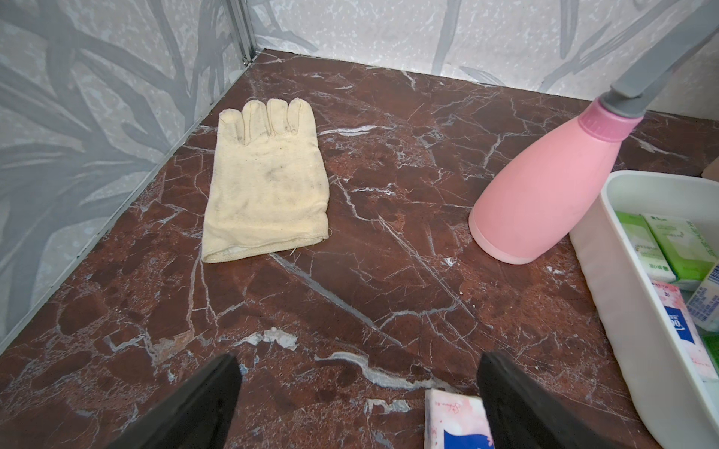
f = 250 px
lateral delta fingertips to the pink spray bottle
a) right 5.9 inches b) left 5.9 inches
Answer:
a
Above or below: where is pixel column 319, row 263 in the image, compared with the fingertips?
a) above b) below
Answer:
a
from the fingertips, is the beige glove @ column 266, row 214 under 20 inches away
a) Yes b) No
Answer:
a
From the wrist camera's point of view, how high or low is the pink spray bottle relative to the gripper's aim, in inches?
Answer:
Up 0.2 inches
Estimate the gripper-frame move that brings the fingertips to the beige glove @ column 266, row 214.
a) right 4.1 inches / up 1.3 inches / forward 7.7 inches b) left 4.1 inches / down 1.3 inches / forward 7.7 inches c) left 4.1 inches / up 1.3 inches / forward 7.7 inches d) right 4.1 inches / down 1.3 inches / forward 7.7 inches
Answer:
b
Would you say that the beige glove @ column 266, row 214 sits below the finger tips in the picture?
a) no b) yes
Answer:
a
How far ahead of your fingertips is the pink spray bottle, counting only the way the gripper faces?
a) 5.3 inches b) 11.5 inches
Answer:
a
